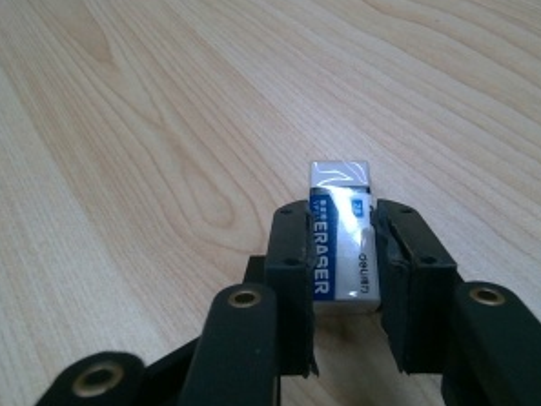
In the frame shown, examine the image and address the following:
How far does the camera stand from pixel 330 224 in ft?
0.30

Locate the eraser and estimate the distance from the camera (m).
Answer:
(343, 241), 0.090 m

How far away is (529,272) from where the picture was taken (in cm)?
10.2

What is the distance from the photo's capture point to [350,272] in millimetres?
86

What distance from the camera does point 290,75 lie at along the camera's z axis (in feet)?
0.52

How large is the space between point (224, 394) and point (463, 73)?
14.3 cm

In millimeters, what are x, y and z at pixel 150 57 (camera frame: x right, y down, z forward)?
(-51, -63, 177)

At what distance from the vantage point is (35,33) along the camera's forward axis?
199 millimetres

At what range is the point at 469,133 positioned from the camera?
0.424ft

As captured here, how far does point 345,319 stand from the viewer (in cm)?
9.5

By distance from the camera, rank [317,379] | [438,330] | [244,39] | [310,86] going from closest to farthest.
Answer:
[438,330] < [317,379] < [310,86] < [244,39]

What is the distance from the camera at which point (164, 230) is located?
5.05 inches

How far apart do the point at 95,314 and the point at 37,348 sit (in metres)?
0.02

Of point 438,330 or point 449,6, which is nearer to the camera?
point 438,330

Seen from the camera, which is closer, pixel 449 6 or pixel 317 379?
pixel 317 379

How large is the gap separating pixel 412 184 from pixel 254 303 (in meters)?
0.08

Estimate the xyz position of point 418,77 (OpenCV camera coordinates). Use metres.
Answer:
(0.057, -0.048, 0.147)

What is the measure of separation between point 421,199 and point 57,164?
0.13m
